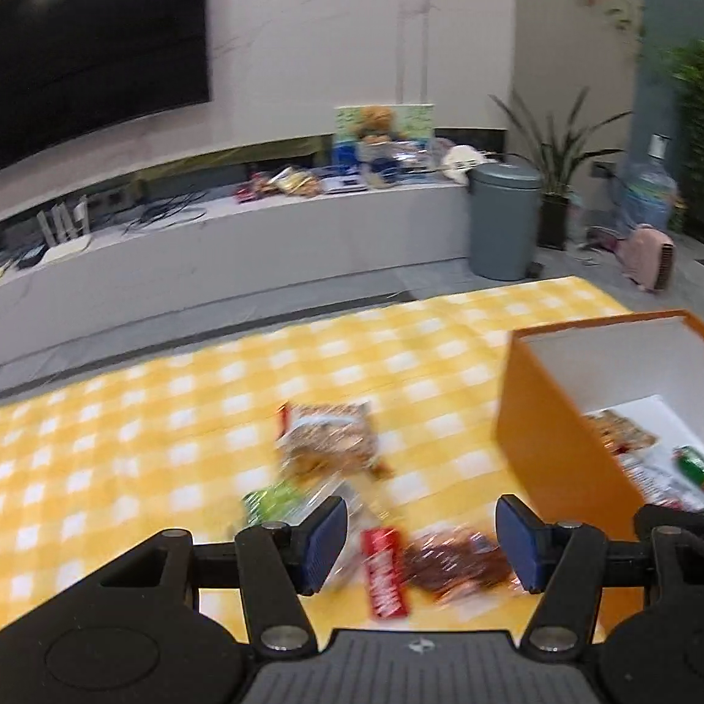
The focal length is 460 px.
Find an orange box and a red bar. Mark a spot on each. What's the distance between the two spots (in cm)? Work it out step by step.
Orange box: pixel (548, 441), depth ≈ 31.2 cm
Red bar: pixel (384, 573), depth ≈ 29.3 cm
Gap in the image plane ≈ 14.5 cm
Depth gap = 31.2 − 29.3 = 1.9 cm
Total distance = √(gap in the image plane² + depth gap²) = √(14.5² + 1.9²) = 14.6 cm
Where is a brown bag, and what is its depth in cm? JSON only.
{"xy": [327, 438], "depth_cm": 35.9}
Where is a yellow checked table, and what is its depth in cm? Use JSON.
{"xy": [113, 417], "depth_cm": 41.9}
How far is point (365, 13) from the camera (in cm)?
118.3
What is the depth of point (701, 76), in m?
1.540
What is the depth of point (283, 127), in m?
1.377
